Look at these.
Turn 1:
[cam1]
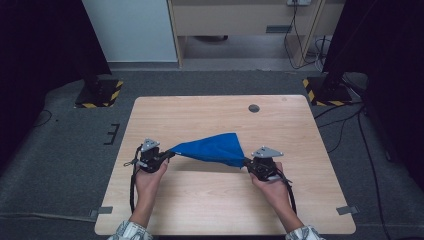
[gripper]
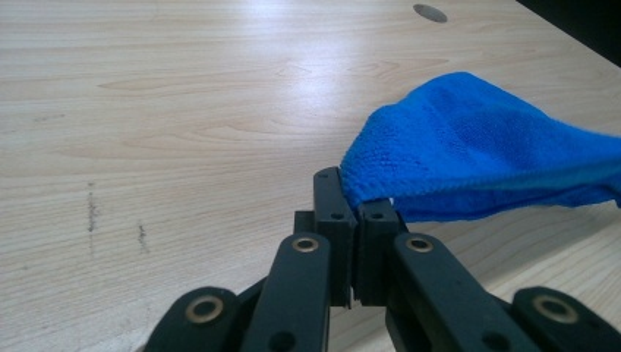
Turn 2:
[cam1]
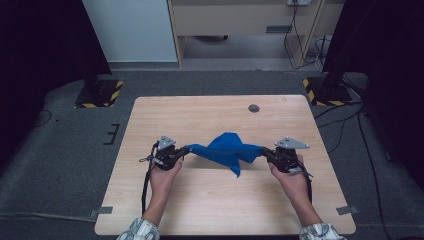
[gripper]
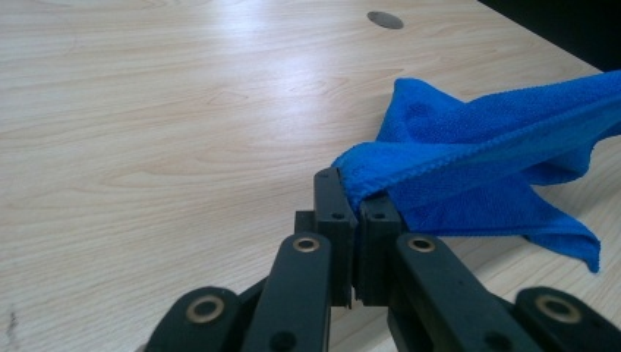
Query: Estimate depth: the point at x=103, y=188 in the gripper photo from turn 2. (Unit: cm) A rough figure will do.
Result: roughly 17 cm
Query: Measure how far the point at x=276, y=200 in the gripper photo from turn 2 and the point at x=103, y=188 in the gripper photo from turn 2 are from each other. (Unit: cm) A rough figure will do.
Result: roughly 10 cm
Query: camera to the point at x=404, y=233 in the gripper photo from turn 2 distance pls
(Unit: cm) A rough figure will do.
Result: roughly 7 cm
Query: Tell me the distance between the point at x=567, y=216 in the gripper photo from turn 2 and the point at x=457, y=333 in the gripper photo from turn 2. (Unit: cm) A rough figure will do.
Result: roughly 23 cm
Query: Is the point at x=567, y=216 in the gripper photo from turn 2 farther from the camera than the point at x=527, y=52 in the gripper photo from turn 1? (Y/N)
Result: N
